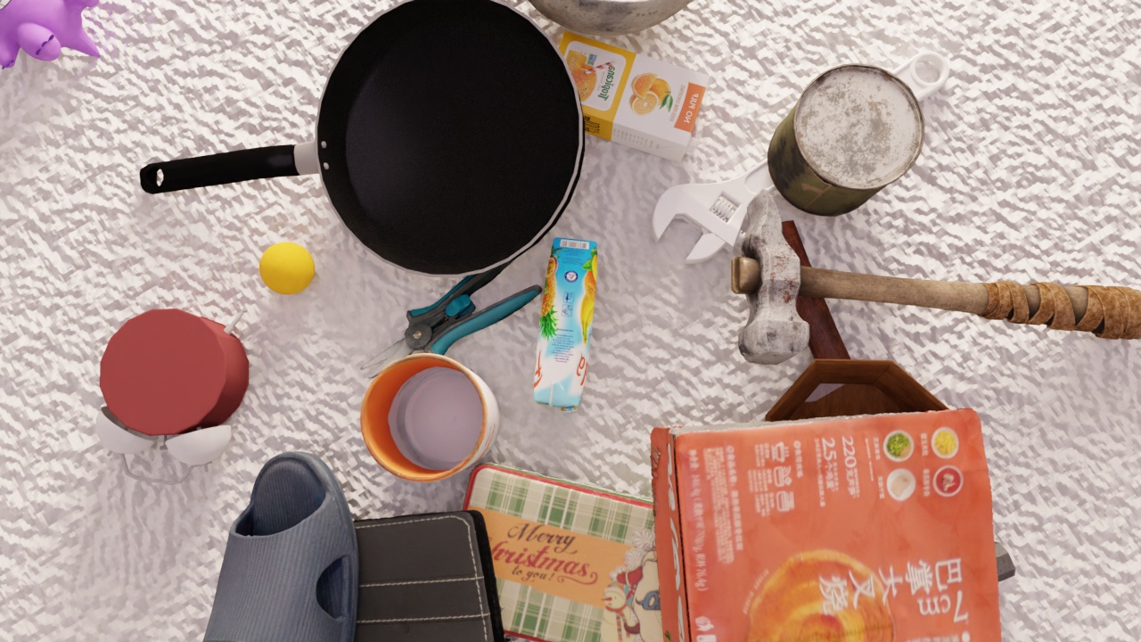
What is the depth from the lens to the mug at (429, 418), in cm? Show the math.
Opposite edges: (359, 418), (499, 418)
Real span across the view: about 9.7 cm
Span in the image = 499 - 359 = 140 px
Focal length: about 820 px
Depth = focal length * real span / span in the image = 820 * 9.7 / 140 = 56.8 cm
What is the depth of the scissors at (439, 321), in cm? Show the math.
Opposite edges: (371, 377), (533, 285)
Real span across the view: about 14.2 cm
Span in the image = sqrt((533 - 371)^2 + (377 - 285)^2) = 186 px
Depth = focal length * real span / span in the image = 820 * 14.2 / 186 = 62.6 cm
